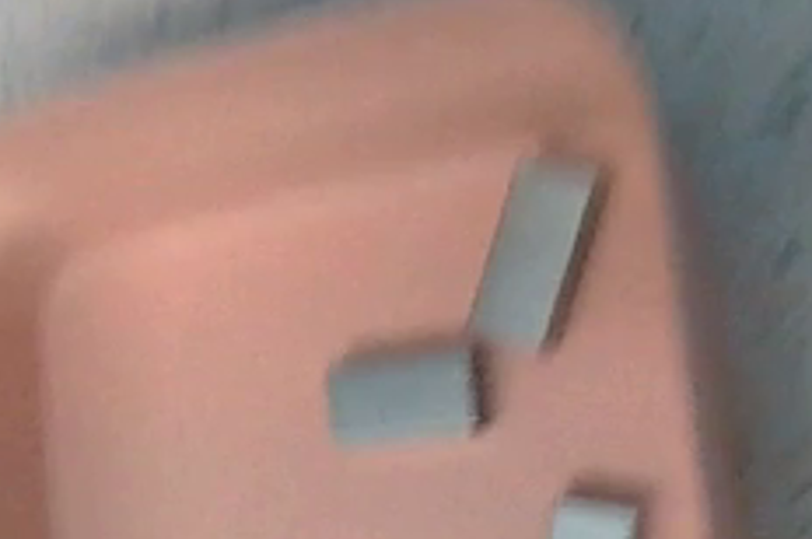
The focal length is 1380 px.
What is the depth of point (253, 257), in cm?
22.2
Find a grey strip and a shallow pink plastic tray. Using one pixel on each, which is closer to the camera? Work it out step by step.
Grey strip: pixel (540, 239), depth: about 19.8 cm
Shallow pink plastic tray: pixel (96, 512), depth: about 23.1 cm
Depths: 19.8 < 23.1
Closer to the camera: grey strip
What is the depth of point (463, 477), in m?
0.20
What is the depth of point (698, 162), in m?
0.19
